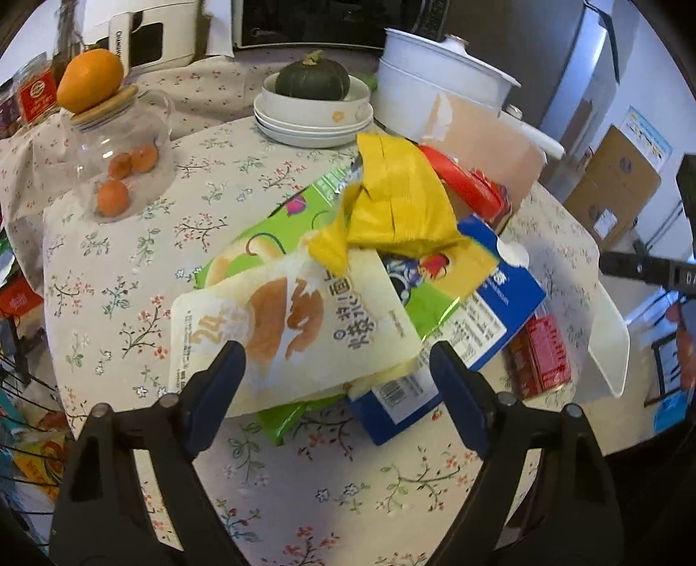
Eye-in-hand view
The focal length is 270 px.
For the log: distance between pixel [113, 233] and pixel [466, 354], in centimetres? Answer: 32.8 cm.
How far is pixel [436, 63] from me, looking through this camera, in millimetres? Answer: 256 mm.
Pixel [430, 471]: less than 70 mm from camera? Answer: No.
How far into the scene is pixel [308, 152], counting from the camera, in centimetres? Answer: 31.9 cm.
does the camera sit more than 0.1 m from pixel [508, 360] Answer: Yes.
